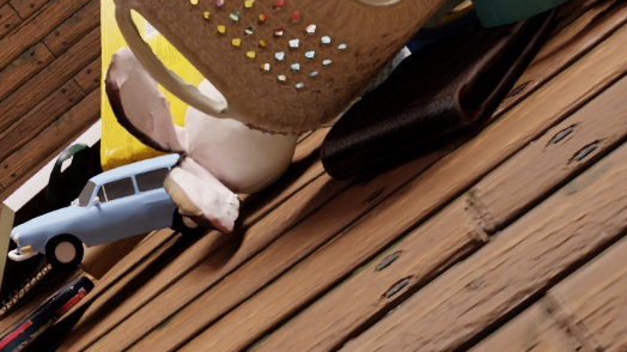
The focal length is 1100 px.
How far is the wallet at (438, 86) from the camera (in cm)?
57.0
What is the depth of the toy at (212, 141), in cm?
69.5
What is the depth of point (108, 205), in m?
0.697
